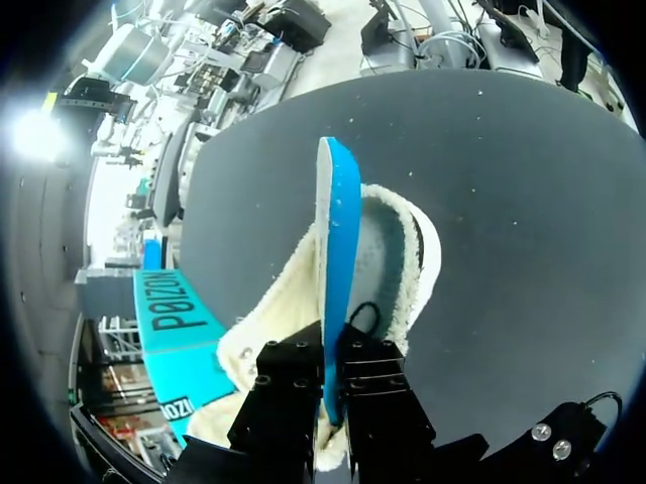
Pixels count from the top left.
Give the depth of pixel (448, 130) relative to the camera.
1: 21 mm
2: 39 mm
3: 70 mm
4: 127 mm
4
Compare the blue insole near (335, 232) with pixel (471, 166): which one is closer to the camera?
1: the blue insole near (335, 232)
2: pixel (471, 166)
1
Pixel (369, 161) — depth?
1: 105 mm
2: 170 mm
3: 273 mm
2
